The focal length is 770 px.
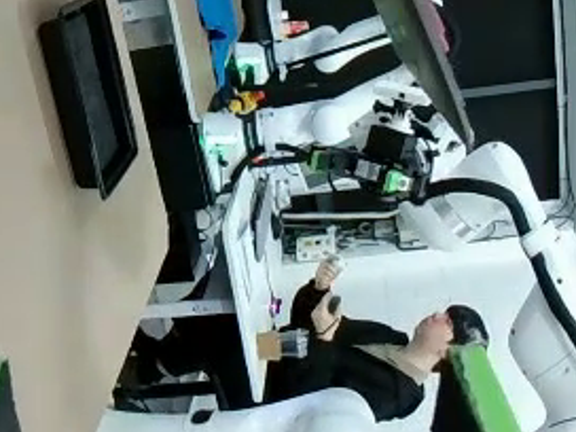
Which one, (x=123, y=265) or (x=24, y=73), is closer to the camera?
(x=24, y=73)

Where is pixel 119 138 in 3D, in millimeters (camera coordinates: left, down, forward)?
(181, -82, 809)

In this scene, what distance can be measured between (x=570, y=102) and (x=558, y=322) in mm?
4012

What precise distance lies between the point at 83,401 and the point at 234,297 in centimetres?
150.1

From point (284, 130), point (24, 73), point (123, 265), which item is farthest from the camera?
point (284, 130)

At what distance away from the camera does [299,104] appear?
202.7 centimetres

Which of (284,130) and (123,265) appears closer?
(123,265)

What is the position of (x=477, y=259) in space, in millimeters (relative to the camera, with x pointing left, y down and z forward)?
(-1244, 293, 4941)

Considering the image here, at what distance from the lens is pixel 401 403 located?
273.6cm

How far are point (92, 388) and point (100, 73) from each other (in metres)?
0.326

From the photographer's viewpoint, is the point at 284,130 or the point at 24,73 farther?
the point at 284,130

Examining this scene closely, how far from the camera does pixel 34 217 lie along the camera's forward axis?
62.2 cm

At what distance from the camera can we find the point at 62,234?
26.72 inches

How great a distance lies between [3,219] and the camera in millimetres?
561

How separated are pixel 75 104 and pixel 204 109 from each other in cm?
128.0

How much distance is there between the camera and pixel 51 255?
64.7cm

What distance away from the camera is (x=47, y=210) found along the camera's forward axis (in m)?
0.649

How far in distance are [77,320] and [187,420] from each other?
1.190ft

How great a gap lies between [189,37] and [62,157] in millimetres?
1188

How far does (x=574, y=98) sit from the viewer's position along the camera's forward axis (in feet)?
15.039

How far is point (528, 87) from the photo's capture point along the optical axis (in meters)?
4.822

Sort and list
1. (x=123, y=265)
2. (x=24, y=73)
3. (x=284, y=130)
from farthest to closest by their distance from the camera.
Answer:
(x=284, y=130), (x=123, y=265), (x=24, y=73)

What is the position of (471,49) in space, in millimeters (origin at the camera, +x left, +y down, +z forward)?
(-1179, -1044, 4732)
